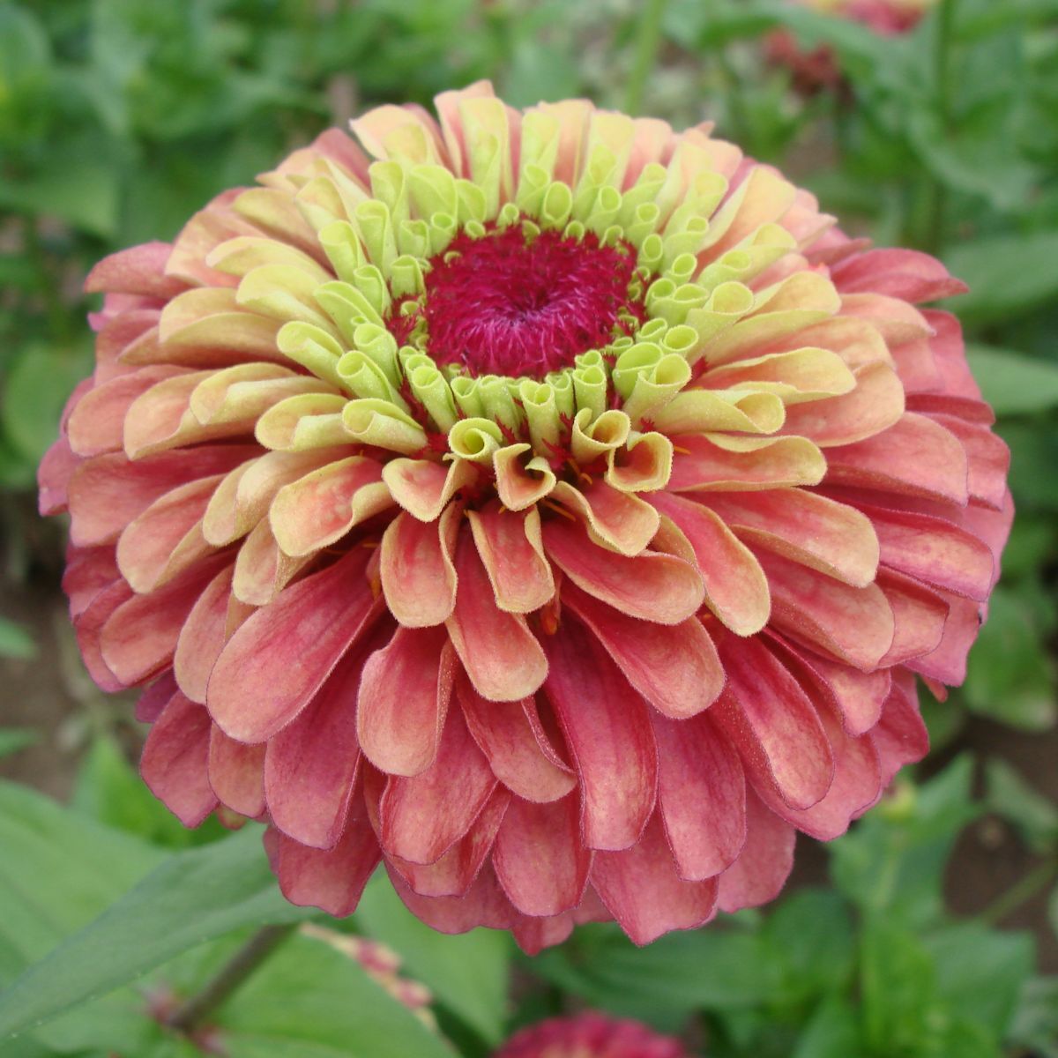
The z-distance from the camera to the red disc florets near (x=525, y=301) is 15.6 cm.
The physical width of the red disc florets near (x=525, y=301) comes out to 1.8 cm.
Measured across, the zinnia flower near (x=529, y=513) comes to 7.8 cm.
